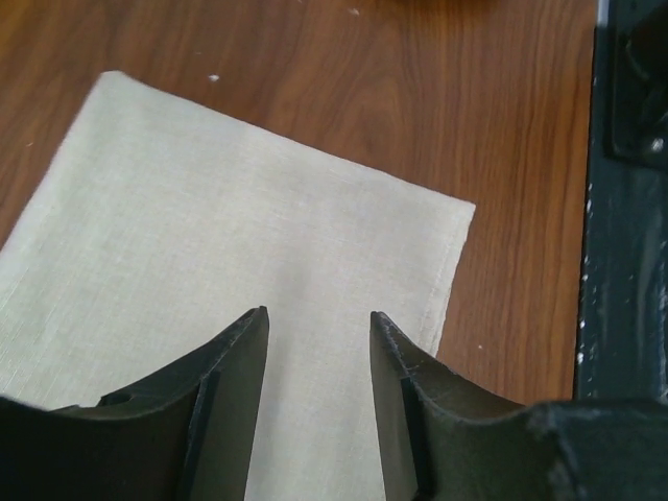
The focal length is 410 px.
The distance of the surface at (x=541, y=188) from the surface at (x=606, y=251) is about 67 mm.
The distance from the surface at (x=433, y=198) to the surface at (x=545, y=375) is 139 mm.
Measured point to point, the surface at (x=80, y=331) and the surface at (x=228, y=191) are 113 mm apart.
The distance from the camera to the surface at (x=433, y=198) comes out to 281 mm.
